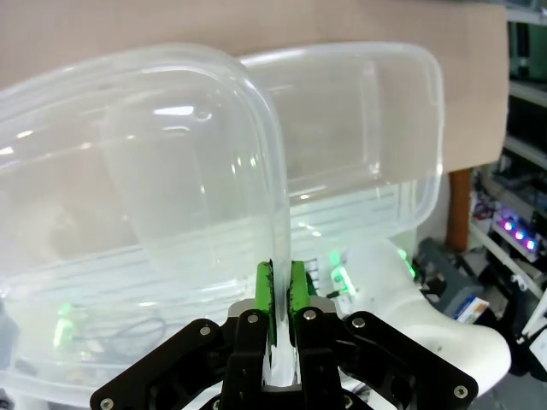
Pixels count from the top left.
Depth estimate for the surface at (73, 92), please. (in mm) I'd say 260 millimeters.
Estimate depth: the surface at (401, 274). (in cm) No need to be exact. That's 57 centimeters.
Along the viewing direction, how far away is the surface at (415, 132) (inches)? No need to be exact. The depth is 15 inches.
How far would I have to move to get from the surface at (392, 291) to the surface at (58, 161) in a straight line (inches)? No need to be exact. About 22 inches.
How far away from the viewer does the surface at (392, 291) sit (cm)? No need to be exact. Roughly 54 centimeters.
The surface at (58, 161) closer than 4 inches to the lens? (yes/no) no
